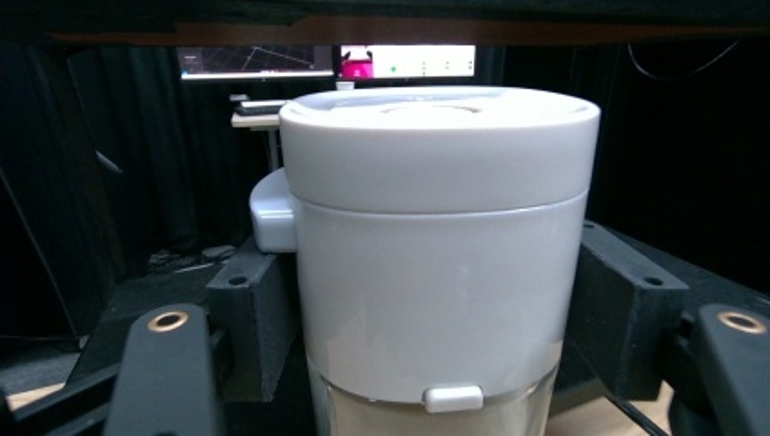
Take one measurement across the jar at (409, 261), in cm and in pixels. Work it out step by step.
Physical size ≈ 5.7 cm
Edges: (298, 261), (576, 261)
Size in the image = 576 − 298 = 278 px
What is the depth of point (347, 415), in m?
0.084
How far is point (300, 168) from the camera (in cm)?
7.1
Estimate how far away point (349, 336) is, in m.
0.077
